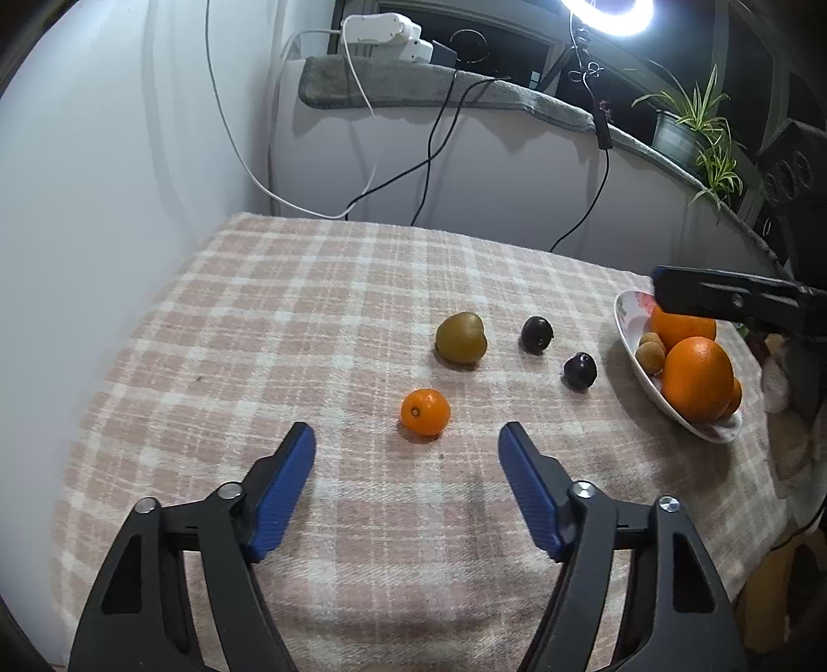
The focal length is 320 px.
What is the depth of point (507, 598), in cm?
10.3
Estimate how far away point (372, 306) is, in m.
0.228
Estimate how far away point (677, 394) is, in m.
0.167
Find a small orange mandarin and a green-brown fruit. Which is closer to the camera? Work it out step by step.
Small orange mandarin: at (426, 411), depth ≈ 15.0 cm
Green-brown fruit: at (460, 337), depth ≈ 19.1 cm
Depths: 15.0 < 19.1
Answer: small orange mandarin
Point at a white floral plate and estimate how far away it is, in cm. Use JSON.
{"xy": [633, 306], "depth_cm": 25.0}
